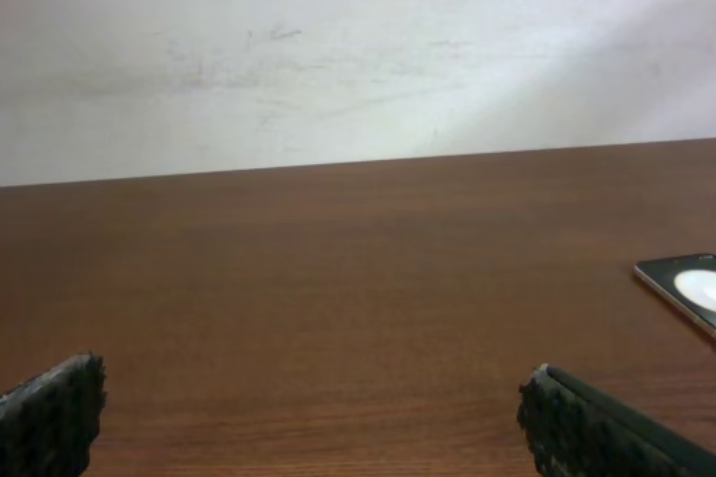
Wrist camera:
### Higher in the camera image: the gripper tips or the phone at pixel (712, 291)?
The phone at pixel (712, 291).

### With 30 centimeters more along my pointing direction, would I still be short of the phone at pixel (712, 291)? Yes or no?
no

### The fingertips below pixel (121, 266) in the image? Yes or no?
Yes.

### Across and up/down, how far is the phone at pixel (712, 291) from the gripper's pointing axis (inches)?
11 inches right, then 5 inches down.

